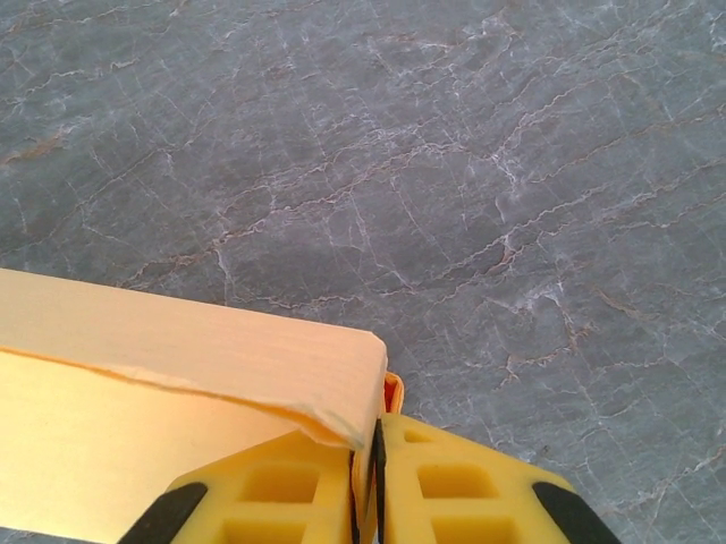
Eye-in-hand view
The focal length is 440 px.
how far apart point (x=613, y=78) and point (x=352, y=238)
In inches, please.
About 6.5 inches, straight-line.
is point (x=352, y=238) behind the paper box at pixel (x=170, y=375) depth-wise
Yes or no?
Yes
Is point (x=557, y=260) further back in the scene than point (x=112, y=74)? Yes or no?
No
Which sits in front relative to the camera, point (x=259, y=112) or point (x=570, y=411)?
Point (x=570, y=411), I think.
